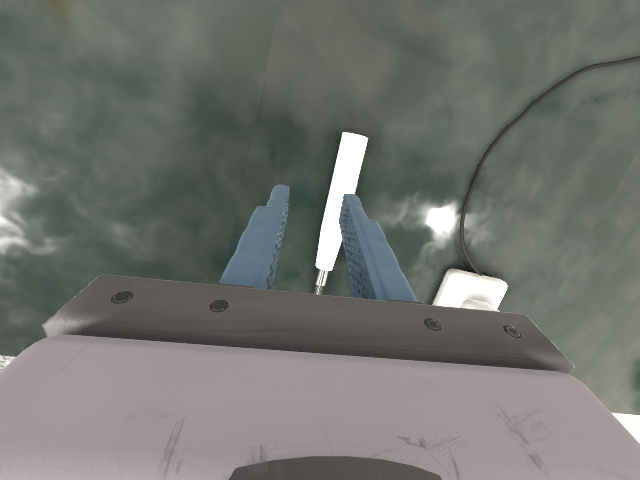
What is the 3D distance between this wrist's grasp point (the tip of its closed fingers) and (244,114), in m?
0.107

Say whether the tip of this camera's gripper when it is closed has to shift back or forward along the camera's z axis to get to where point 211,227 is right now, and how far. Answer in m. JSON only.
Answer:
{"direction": "forward", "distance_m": 0.054}

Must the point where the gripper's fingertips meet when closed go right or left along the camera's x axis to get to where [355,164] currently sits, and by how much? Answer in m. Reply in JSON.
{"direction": "right", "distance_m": 0.035}

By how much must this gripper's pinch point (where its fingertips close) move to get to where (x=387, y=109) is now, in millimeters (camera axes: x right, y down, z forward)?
(67, -95, 48)

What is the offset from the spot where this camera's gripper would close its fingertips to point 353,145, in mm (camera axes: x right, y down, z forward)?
(33, -55, 30)

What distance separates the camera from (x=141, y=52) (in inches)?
8.32

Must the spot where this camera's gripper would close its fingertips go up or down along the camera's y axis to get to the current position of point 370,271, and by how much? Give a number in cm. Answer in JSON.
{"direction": "down", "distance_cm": 4.1}

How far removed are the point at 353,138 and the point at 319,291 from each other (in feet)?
0.500

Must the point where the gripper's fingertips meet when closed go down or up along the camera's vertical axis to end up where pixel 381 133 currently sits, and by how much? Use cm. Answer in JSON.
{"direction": "up", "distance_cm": 7.5}

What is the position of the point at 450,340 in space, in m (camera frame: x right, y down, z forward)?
(0.035, 0.027, 0.072)

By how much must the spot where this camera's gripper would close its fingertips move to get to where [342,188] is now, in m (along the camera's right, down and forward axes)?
(0.024, -0.020, 0.040)

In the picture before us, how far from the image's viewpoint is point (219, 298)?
2.89 inches

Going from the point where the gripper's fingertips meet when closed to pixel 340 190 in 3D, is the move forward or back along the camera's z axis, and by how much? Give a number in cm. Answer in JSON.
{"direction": "forward", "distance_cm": 4.0}

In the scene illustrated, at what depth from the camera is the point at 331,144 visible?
0.255 metres

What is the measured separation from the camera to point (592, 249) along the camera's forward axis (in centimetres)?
34.7

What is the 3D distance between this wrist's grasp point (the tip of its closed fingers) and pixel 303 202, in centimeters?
6.3

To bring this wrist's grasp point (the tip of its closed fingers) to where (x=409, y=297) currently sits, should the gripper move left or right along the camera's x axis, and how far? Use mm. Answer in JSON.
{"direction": "right", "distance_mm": 38}

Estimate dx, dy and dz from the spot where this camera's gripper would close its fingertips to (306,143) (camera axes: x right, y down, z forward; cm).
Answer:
(-0.9, -6.2, 4.5)
